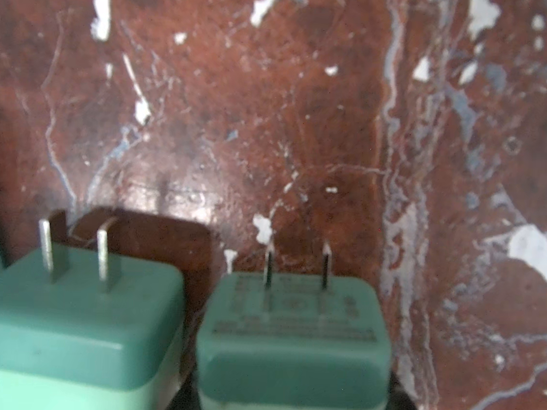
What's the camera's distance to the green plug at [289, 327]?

Approximately 72mm.

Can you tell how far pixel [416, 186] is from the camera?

Approximately 80mm.

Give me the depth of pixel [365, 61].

Approximately 71mm.

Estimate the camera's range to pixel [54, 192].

Approximately 90mm.

